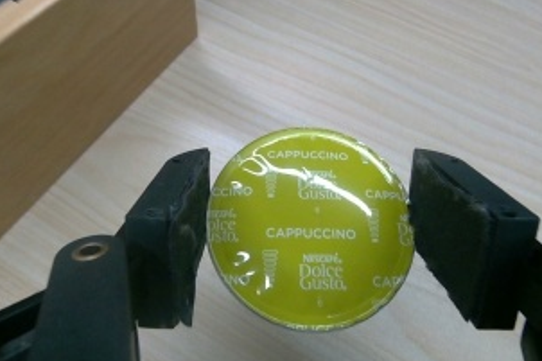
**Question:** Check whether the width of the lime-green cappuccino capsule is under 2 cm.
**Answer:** no

